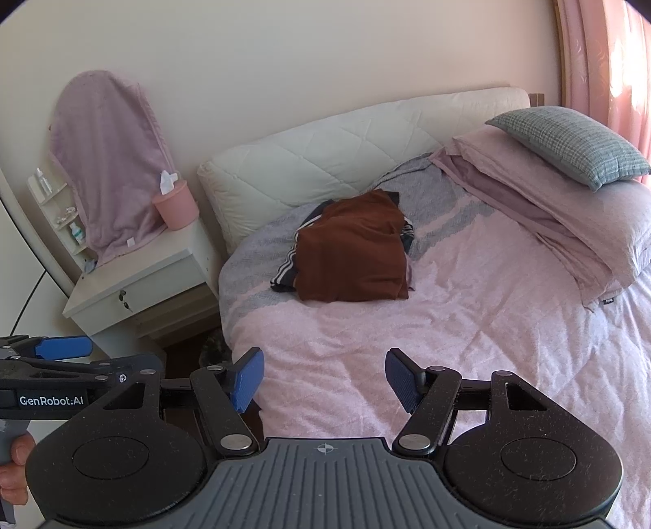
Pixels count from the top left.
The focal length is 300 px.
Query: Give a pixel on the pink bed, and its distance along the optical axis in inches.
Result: [468, 333], 19.4 inches
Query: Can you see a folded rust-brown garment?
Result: yes
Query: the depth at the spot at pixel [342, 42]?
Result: 34.9 inches
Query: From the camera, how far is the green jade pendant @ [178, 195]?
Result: not found
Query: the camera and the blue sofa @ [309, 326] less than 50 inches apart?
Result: not visible
